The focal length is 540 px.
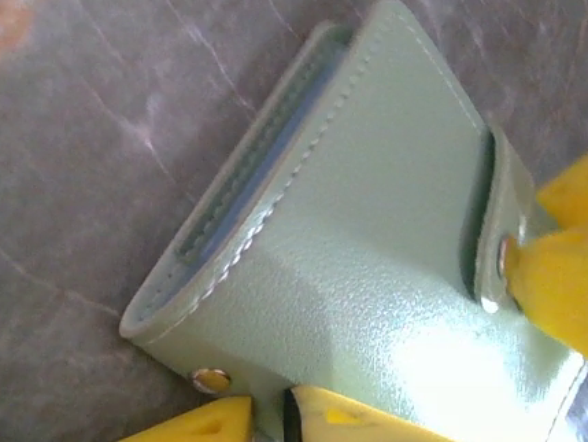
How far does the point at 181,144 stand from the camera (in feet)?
0.299

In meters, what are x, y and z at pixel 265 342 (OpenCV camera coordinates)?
(-0.004, 0.019, 0.083)

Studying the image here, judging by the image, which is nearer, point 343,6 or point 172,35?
point 172,35

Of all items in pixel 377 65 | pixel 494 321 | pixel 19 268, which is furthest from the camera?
pixel 494 321

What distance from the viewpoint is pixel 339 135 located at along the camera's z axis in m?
0.091

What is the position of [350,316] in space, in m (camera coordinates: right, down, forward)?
(0.010, 0.016, 0.092)

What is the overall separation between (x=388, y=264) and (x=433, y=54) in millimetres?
44

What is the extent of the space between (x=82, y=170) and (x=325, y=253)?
1.58 inches

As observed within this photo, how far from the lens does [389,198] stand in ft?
0.322

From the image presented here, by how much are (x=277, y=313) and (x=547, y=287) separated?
0.067 meters

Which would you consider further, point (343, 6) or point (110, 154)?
point (343, 6)

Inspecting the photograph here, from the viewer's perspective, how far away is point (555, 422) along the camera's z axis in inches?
5.47

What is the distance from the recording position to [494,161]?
0.119 m

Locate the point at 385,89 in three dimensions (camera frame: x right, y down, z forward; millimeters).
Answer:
(17, -24, 98)

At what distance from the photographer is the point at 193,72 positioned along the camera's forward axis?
9.3cm

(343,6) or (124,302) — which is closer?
(124,302)

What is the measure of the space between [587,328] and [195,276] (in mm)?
86

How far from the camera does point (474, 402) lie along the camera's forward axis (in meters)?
0.115

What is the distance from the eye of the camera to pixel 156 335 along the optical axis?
78 mm

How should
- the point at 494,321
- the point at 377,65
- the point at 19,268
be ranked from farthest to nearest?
the point at 494,321 > the point at 377,65 > the point at 19,268

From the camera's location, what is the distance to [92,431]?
0.267ft

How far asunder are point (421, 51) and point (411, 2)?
0.030 m

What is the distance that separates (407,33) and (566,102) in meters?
0.097
